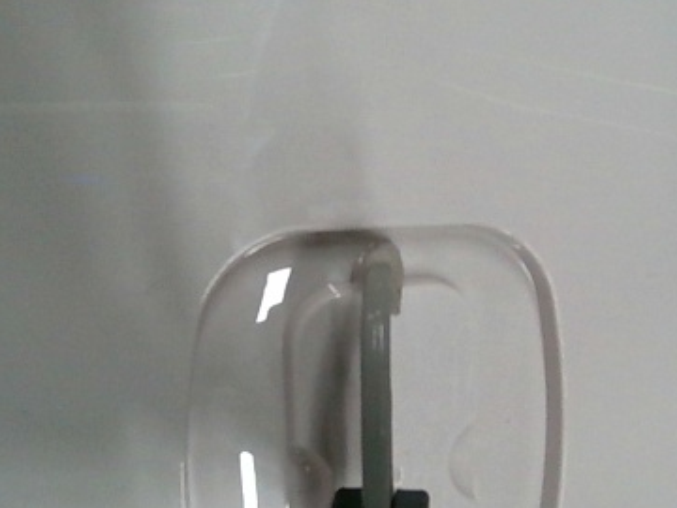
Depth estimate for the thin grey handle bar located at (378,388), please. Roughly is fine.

16 centimetres

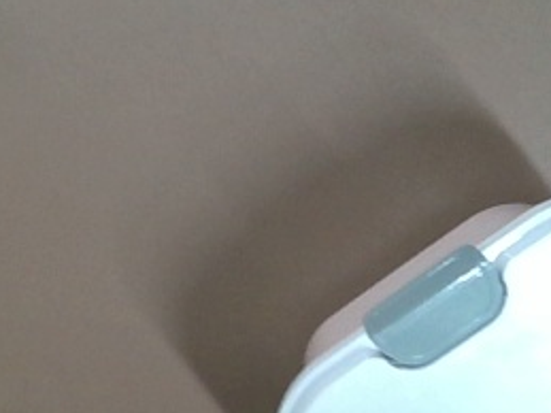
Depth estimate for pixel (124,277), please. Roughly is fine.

55 centimetres

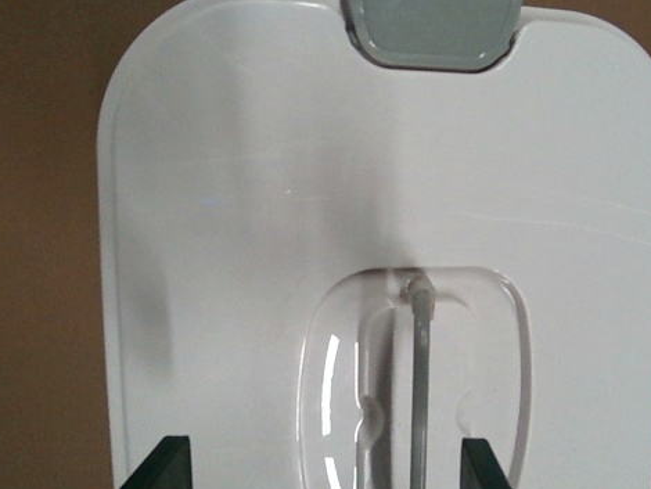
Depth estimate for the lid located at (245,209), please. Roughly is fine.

20 centimetres

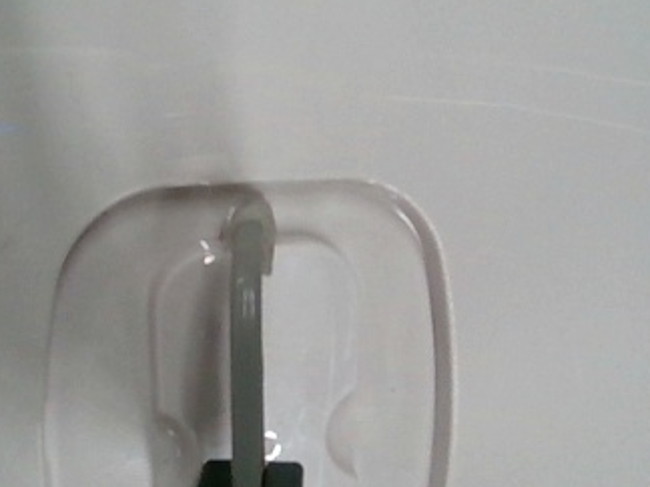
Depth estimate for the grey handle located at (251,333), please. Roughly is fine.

16 centimetres

